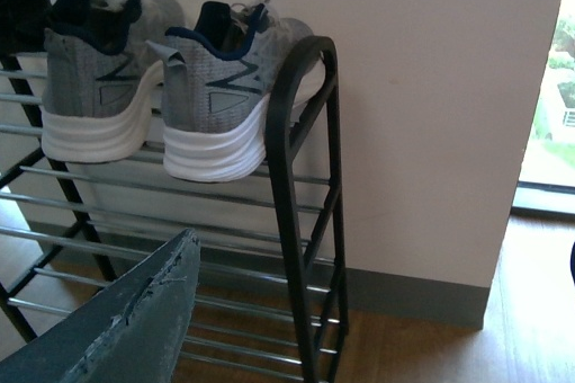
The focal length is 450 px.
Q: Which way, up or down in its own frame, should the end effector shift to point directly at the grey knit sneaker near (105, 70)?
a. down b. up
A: a. down
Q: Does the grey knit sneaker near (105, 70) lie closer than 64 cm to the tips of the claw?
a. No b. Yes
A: b. Yes
